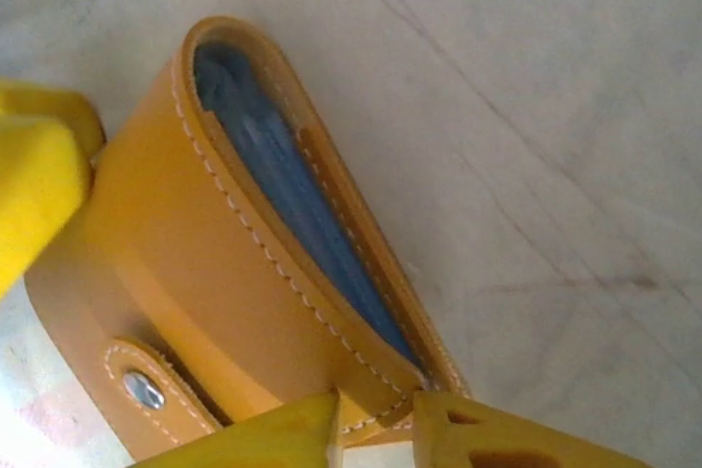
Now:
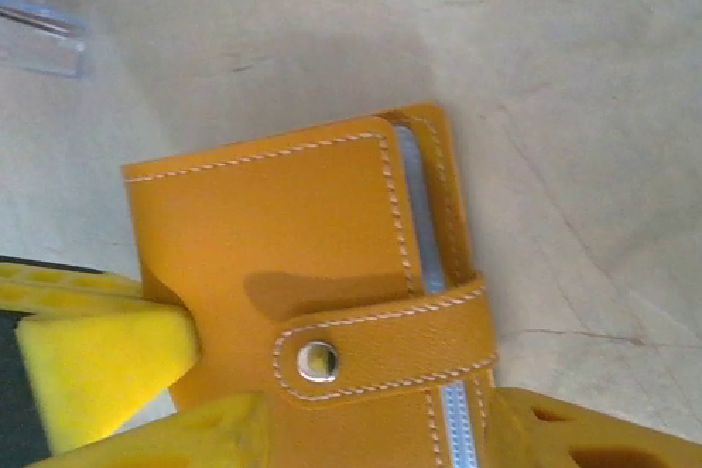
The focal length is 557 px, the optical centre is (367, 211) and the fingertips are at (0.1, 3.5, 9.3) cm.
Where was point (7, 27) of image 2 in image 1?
out of view
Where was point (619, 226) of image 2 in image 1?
[573, 89]
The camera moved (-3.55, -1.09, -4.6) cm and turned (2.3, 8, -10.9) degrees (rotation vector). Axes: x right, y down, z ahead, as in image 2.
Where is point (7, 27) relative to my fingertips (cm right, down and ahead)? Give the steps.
Match in image 1: out of view, so can't triangulate
Estimated depth ≈ 20.0 cm
Right of the camera ≈ -13.1 cm
Down from the camera ≈ -6.7 cm
Offset = (right, down, depth) - fingertips = (-13.1, -6.7, 20.0) - (0.1, 3.5, 9.3) = (-13.2, -10.2, 10.7) cm
Between the fingers? no
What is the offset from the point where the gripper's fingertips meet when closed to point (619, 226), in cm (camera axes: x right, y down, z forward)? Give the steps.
Match in image 1: (573, 89)
Lens distortion: small
Corrected for the turn = (573, 89) rotated by (-2.3, -8, 10.9) degrees = (504, 149)
Disparity in x = 504 - 619 = -115 px
Pixels from centre = 504 - 367 = 137 px
Depth = (focal length · move right - pixels from centre · move ahead) / disparity = (557 · (-3.55) - 137 · (-4.6)) / (-115) = (-1977.35 - (-630.2)) / (-115) = -1347.15 / (-115) = 11.7 cm
Right of the camera = (x - centre x) · depth / focal length = (619 - 367) · 11.7 / 557 = 5.3 cm
Down from the camera = (y - centre y) · depth / focal length = (226 - 211) · 11.7 / 557 = 0.3 cm
Offset = (right, down, depth) - fingertips = (5.3, 0.3, 11.7) - (0.1, 3.5, 9.3) = (5.2, -3.2, 2.4) cm
Between the fingers? no
